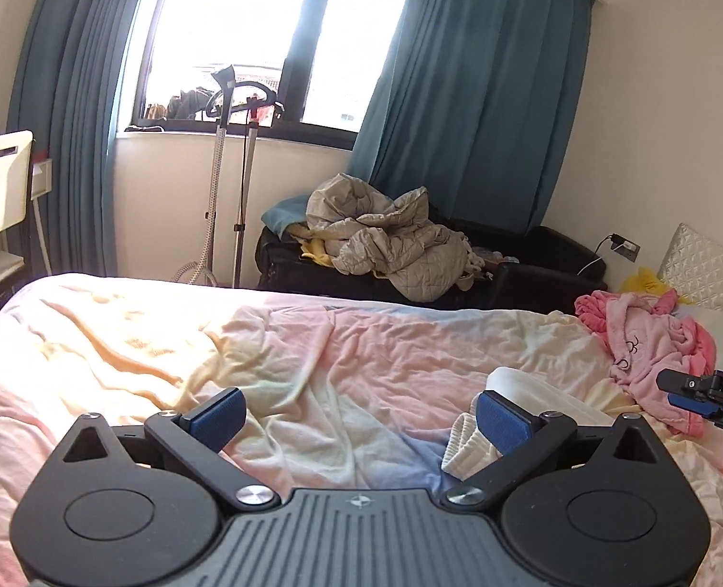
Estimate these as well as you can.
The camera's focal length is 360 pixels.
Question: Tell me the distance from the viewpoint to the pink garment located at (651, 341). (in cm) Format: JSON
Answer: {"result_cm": 70}

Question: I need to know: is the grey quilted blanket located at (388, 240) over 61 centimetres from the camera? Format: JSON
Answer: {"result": true}

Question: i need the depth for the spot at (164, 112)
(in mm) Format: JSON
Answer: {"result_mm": 1495}

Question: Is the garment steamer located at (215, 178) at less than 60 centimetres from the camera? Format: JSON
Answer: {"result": false}

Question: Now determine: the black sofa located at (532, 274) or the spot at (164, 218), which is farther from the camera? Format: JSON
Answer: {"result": "spot at (164, 218)"}

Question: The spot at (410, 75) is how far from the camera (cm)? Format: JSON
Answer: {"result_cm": 143}

